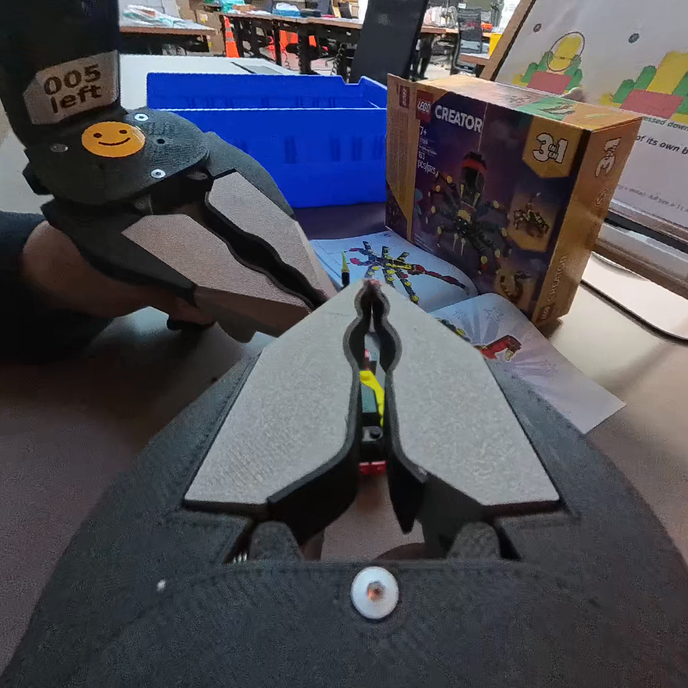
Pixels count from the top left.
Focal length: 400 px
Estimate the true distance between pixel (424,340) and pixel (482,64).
The distance is about 391.6 centimeters.
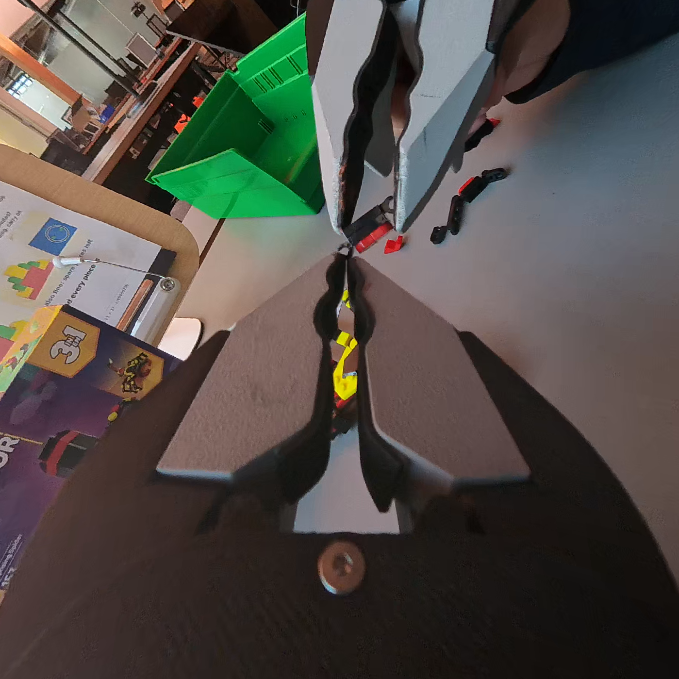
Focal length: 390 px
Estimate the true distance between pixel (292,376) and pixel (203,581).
The distance is about 3.9 centimeters.
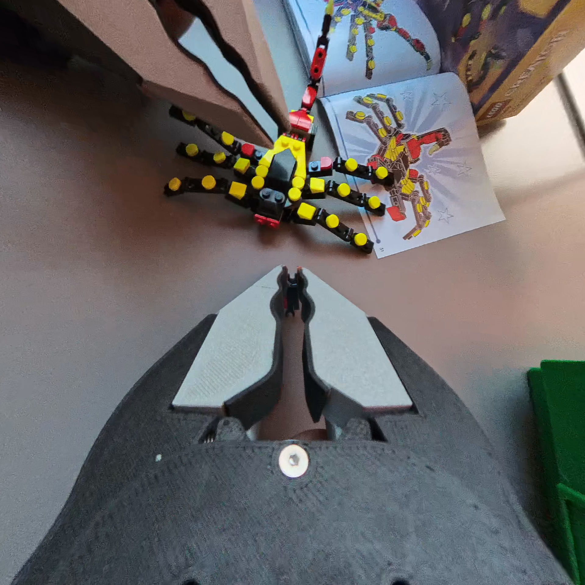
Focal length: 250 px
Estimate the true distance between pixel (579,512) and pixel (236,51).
The distance is about 26.7 centimeters.
